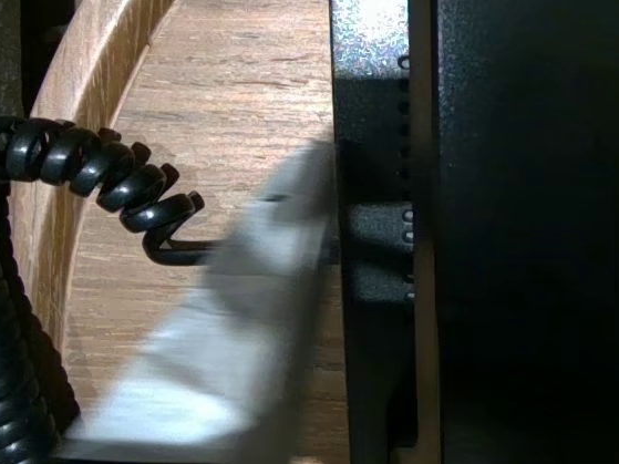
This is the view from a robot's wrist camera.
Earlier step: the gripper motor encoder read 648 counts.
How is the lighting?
Uneven, with bright glare and dark shadows
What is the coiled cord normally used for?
Connecting a telephone handset to its base
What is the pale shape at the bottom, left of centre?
A blurred grey-white gripper finger
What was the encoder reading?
The encoder read 648 counts.
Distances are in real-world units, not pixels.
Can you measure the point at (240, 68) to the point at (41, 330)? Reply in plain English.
Measured point to point, the point at (240, 68) and the point at (41, 330) are 0.084 metres apart.
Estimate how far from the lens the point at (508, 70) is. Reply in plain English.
The depth of the point at (508, 70) is 0.084 metres.
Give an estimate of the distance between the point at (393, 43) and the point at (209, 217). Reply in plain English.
The point at (393, 43) and the point at (209, 217) sit about 0.081 metres from each other.
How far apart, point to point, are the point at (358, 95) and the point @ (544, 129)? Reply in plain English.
The point at (358, 95) and the point @ (544, 129) are 0.047 metres apart.
